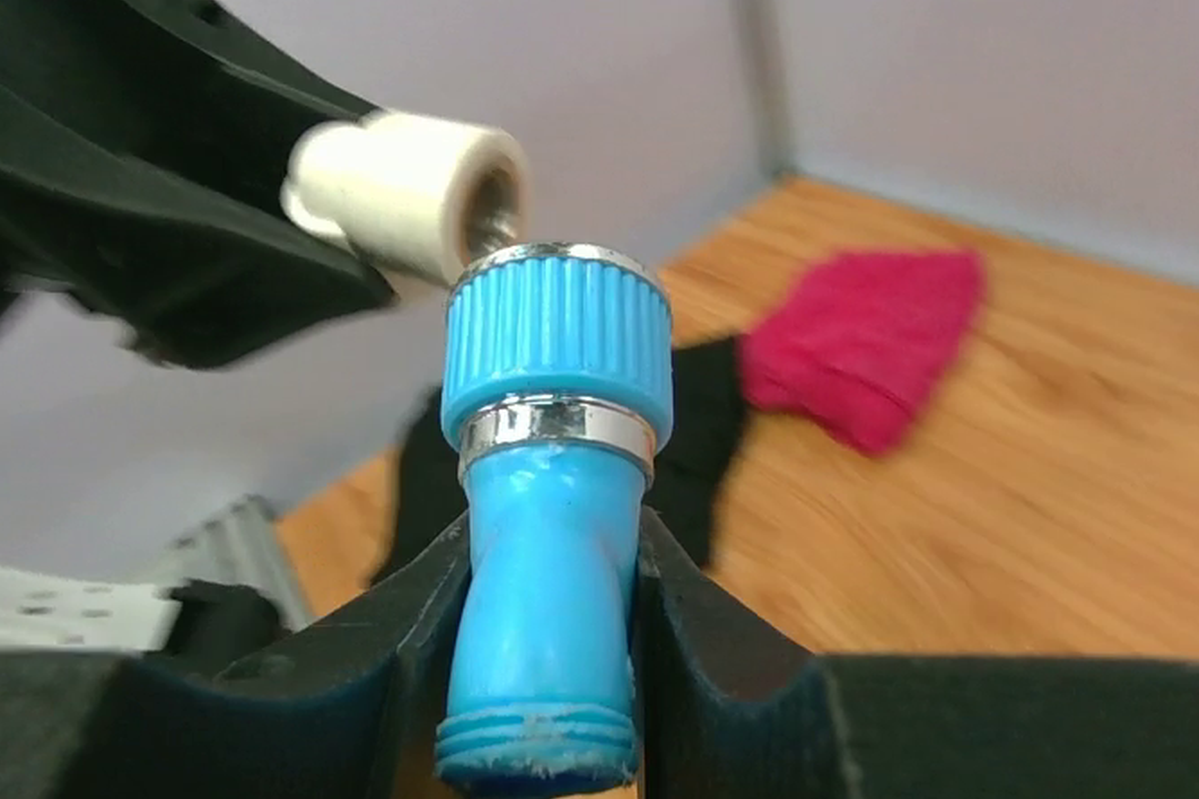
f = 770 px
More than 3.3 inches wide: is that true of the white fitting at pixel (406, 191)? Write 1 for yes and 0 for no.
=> 0
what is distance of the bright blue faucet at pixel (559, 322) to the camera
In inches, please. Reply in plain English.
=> Looking through the camera, the bright blue faucet at pixel (559, 322) is about 4.4 inches away.
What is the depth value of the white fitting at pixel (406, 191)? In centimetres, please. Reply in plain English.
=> The range from the camera to the white fitting at pixel (406, 191) is 16.1 centimetres.
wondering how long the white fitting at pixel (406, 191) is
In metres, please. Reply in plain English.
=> From one end to the other, the white fitting at pixel (406, 191) is roughly 0.056 metres.
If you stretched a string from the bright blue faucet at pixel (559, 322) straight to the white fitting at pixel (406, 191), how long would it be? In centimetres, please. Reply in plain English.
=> The vector from the bright blue faucet at pixel (559, 322) to the white fitting at pixel (406, 191) has a length of 6.9 centimetres.
